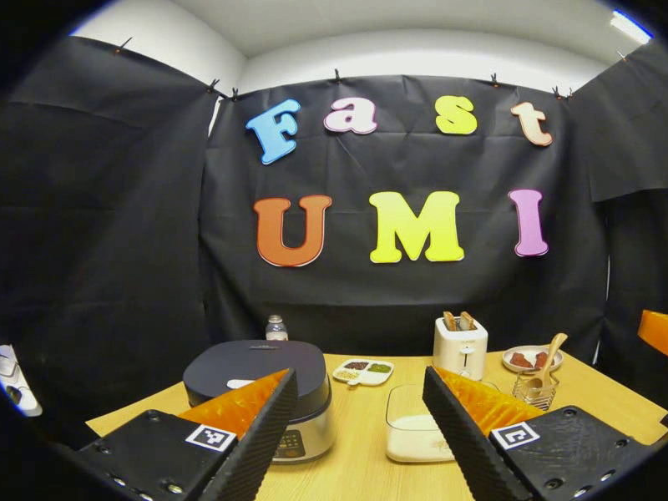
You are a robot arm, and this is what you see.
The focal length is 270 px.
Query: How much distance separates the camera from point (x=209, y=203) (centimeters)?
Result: 102cm
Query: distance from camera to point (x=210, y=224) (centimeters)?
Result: 102cm
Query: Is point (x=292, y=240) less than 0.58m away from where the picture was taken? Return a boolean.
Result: False
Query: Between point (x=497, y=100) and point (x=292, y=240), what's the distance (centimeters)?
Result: 117cm
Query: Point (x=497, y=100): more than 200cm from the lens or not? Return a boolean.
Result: False
